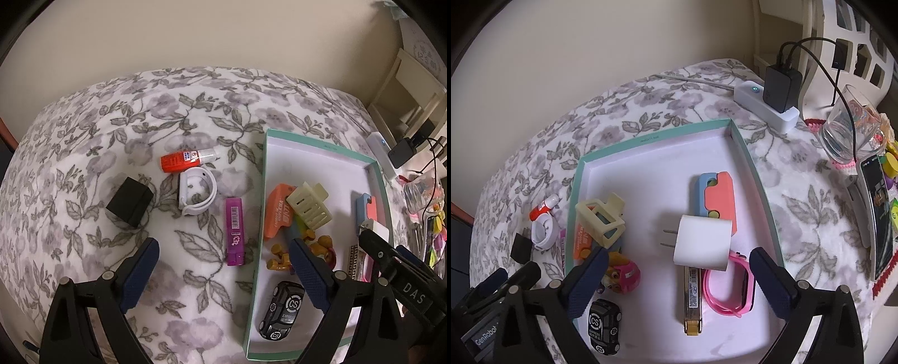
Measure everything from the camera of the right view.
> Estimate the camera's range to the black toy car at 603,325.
126 millimetres
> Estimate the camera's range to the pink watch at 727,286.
148 millimetres
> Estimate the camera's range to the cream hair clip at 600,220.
156 millimetres
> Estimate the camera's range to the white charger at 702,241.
126 millimetres
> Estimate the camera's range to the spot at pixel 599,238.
156 millimetres
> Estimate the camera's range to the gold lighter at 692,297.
133 millimetres
